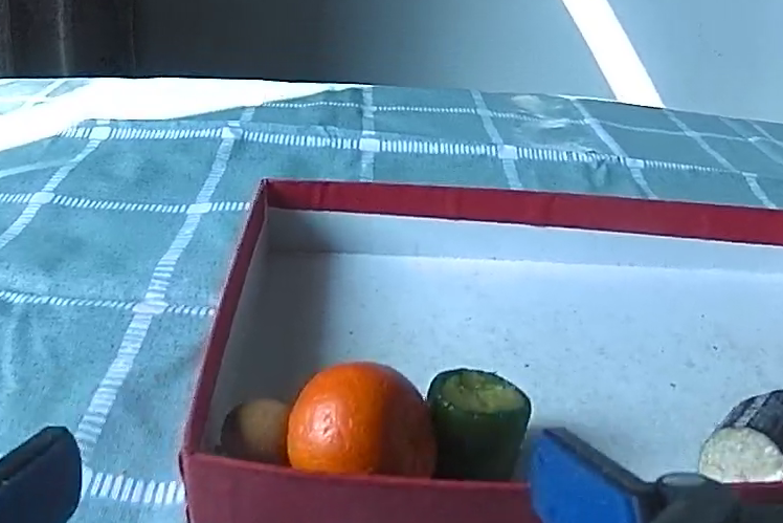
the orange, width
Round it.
That'd be about 4 centimeters.
